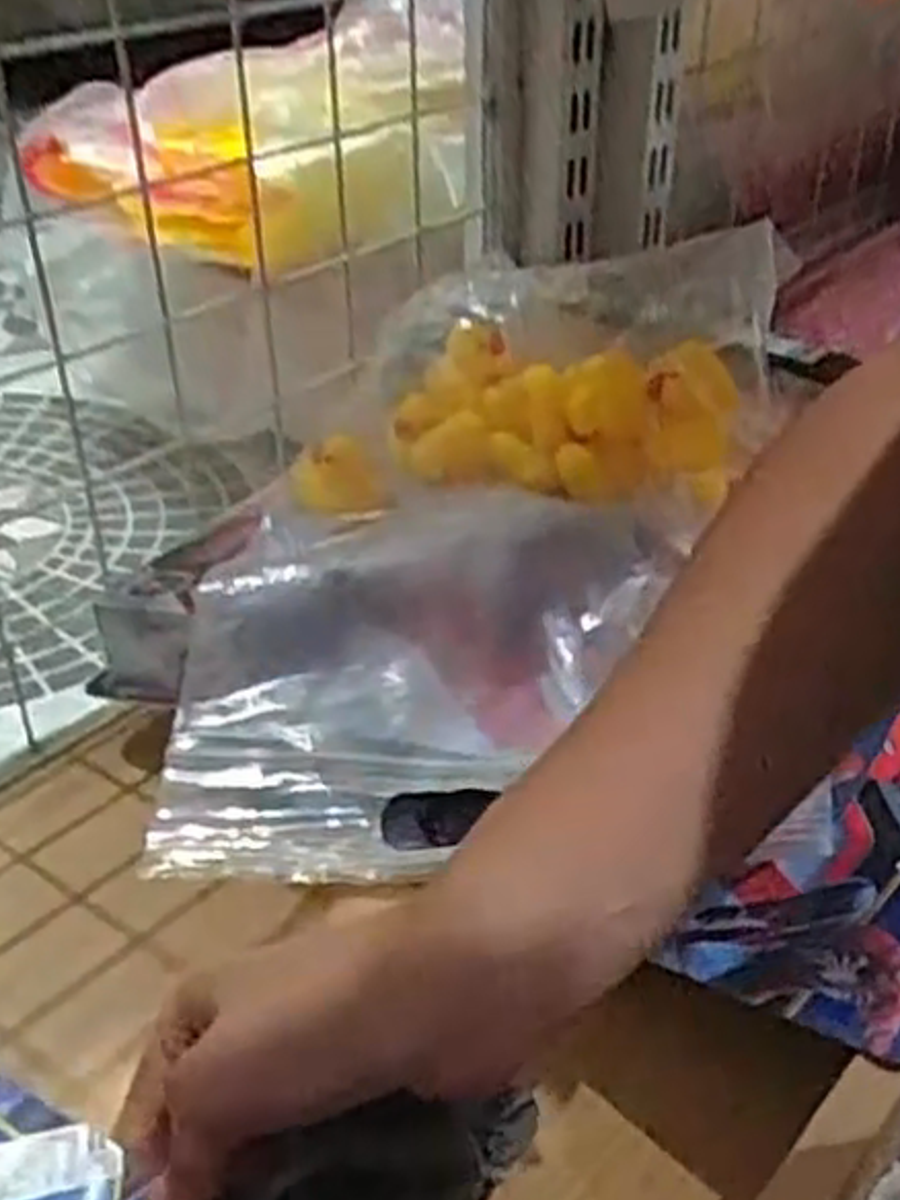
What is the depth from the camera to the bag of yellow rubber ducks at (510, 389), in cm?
51.6
